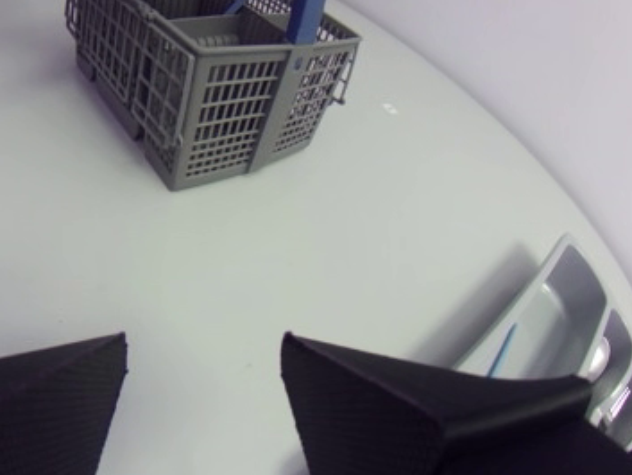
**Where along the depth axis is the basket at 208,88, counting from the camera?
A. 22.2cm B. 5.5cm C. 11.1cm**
A. 22.2cm

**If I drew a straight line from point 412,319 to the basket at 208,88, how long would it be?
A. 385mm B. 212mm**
B. 212mm

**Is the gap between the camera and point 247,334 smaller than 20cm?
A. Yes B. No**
B. No

